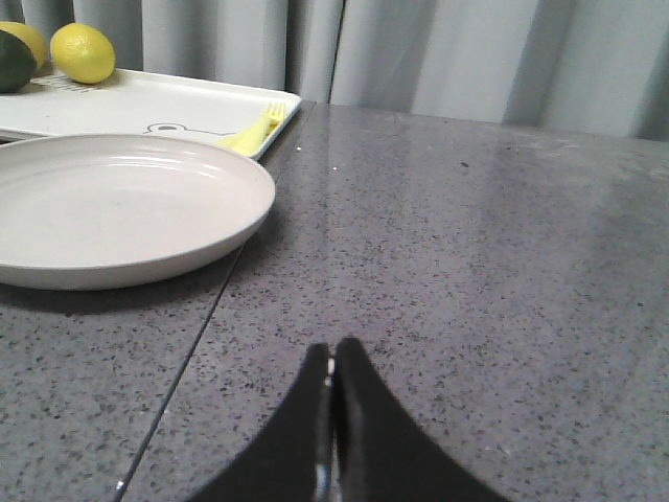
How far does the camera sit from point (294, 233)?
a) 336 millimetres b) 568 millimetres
a)
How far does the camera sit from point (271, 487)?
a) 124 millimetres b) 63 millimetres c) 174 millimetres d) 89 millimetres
b)
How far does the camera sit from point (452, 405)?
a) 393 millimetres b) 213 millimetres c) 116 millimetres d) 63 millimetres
b)
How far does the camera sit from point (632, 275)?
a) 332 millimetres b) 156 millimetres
a)
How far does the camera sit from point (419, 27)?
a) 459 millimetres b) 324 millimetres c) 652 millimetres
c)
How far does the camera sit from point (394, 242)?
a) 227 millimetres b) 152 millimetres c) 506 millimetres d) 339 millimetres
d)
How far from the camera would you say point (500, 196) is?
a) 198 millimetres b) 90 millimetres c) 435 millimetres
c)
